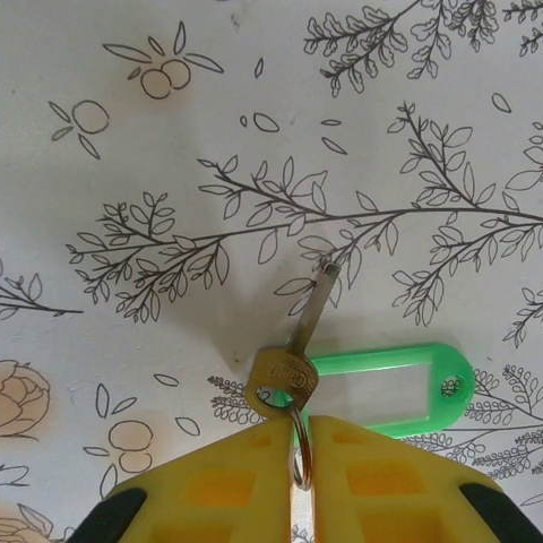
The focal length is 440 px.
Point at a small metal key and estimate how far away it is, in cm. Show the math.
Pixel: (283, 368)
Endpoints: (263, 415), (338, 266)
Size in pixels = sqrt((338 - 263)**2 + (415 - 266)**2) = 167 px
Physical size ~ 3.6 cm
Depth = focal length * physical size / size in pixels = 440 * 3.6 / 167 = 9.5 cm
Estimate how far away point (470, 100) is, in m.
0.09
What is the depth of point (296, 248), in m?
0.09
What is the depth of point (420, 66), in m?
0.09
